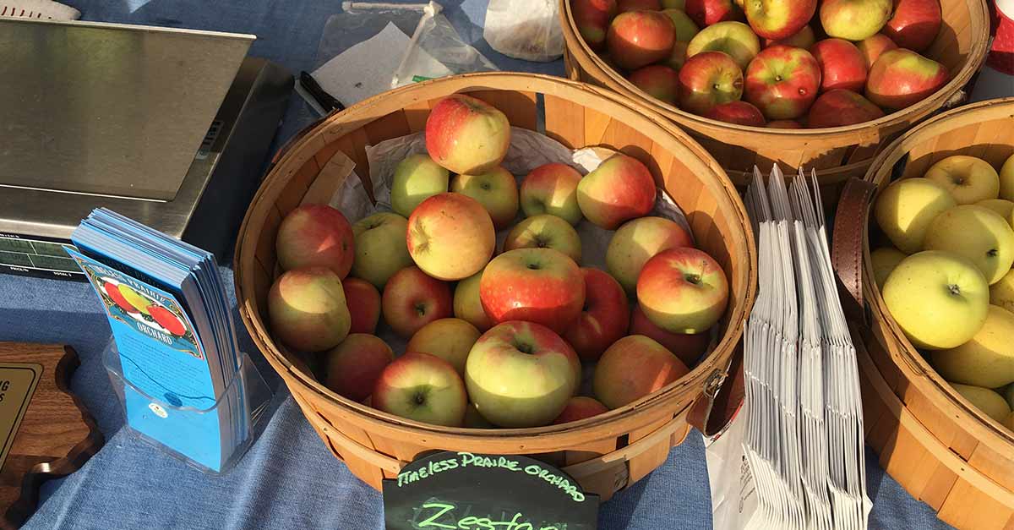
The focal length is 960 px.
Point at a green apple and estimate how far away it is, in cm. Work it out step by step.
Location: (937, 298)
Opposite edges: (887, 277), (984, 319)
Size in pixels = sqrt((984 - 887)^2 + (319 - 277)^2) = 106 px
Actual size: about 7.4 cm
Depth = focal length * actual size / size in pixels = 960 * 7.4 / 106 = 67.0 cm
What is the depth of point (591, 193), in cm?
80.2
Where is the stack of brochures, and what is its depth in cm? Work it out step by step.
Location: (167, 336)
Opposite edges: (108, 210), (222, 466)
Size in pixels = sqrt((222 - 108)^2 + (466 - 210)^2) = 280 px
Actual size: about 18.4 cm
Depth = focal length * actual size / size in pixels = 960 * 18.4 / 280 = 63.1 cm
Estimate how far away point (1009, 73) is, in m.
0.88
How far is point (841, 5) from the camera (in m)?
0.90
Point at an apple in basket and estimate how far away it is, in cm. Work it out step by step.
Location: (521, 374)
Opposite edges: (465, 381), (580, 367)
Size in pixels = sqrt((580 - 465)^2 + (381 - 367)^2) = 116 px
Actual size: about 7.9 cm
Depth = focal length * actual size / size in pixels = 960 * 7.9 / 116 = 65.4 cm
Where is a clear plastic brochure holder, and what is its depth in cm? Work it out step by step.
Location: (196, 414)
Opposite edges: (112, 388), (267, 420)
Size in pixels = sqrt((267 - 112)^2 + (420 - 388)^2) = 158 px
Actual size: about 12.0 cm
Depth = focal length * actual size / size in pixels = 960 * 12.0 / 158 = 72.9 cm
